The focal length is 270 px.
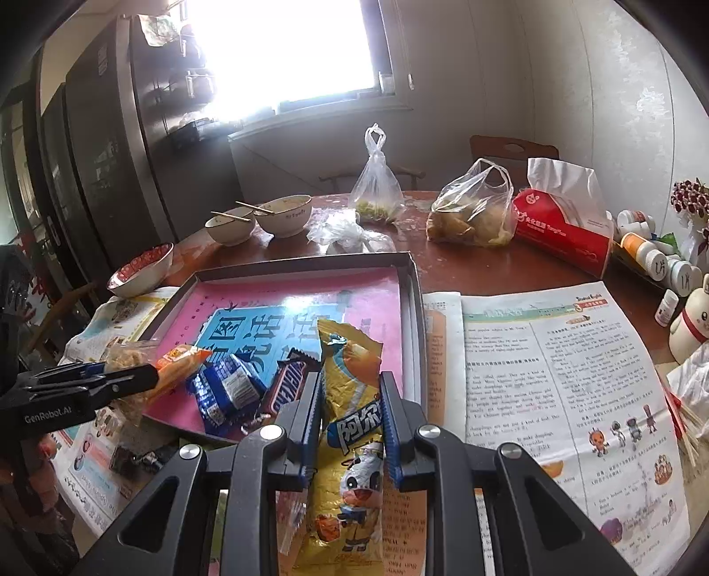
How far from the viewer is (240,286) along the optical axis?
0.343 m

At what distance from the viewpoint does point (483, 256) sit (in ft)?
1.151

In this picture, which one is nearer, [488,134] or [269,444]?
[269,444]

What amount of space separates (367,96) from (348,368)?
4.349 feet

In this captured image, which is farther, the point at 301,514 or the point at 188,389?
the point at 188,389

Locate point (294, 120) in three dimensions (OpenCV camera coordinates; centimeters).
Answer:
(-26.9, -89.7, 104.0)

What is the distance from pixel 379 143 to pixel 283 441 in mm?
465

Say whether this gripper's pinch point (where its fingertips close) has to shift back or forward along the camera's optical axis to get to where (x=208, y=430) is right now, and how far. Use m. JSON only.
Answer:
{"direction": "forward", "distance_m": 0.038}

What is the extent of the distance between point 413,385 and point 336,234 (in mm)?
260

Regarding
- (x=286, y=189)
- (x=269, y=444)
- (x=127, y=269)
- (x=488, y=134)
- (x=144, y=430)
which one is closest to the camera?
(x=269, y=444)

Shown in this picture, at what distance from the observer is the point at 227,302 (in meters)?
0.323

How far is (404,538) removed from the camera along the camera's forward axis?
120 mm

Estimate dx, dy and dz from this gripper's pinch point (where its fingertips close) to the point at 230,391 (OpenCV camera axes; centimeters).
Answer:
(-9.2, 2.5, 5.5)

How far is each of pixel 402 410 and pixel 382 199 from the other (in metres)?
0.430

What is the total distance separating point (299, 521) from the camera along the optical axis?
115 millimetres

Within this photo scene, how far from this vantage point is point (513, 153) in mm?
832

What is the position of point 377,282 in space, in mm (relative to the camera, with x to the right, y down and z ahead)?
(28, -30, 297)

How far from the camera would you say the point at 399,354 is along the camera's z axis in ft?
0.726

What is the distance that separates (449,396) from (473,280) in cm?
17.1

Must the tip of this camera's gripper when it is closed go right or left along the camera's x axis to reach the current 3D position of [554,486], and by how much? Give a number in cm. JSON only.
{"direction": "right", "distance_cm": 5.3}

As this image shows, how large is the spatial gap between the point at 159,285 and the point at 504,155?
4.010 ft

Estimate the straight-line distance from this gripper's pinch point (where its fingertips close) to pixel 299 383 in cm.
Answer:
7.6

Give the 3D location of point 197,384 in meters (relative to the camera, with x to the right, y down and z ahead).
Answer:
(-0.127, 0.061, 0.192)

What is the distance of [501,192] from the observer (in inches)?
13.12

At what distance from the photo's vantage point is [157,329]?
273mm

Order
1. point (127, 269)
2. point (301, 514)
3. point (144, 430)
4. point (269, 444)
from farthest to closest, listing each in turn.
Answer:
point (127, 269) → point (144, 430) → point (301, 514) → point (269, 444)

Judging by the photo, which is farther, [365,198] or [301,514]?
[365,198]
